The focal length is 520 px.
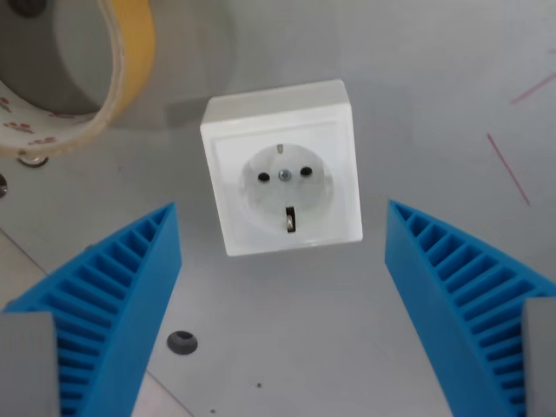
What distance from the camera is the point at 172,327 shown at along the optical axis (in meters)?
0.309

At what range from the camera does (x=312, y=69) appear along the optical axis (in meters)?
0.246

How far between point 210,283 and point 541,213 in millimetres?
181

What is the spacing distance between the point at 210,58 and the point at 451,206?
0.142m

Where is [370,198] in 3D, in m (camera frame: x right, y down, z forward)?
(0.047, -0.008, 0.273)

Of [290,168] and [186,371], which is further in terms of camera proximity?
[186,371]

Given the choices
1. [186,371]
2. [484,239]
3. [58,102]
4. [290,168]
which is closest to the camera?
[290,168]

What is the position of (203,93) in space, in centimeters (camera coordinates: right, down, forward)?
(-3.7, -5.8, 25.2)

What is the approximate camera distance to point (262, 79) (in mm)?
248

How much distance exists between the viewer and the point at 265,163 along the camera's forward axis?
0.230m

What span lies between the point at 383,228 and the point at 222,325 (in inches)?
4.30

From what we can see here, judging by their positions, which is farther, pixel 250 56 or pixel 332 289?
pixel 332 289

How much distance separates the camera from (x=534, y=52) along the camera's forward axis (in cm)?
24.3

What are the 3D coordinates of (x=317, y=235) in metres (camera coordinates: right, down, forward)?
(0.016, 0.010, 0.228)

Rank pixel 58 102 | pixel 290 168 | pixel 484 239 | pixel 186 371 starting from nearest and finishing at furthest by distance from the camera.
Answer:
pixel 290 168 < pixel 58 102 < pixel 484 239 < pixel 186 371

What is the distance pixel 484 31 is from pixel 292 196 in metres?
0.114

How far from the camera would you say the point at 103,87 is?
0.250 metres

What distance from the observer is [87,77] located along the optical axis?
248 mm

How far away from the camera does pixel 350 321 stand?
30.5 centimetres

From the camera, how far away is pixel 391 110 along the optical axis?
0.834 ft

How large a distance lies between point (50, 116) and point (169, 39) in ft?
0.222

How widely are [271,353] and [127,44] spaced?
19.6 cm

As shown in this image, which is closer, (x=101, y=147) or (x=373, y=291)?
(x=101, y=147)
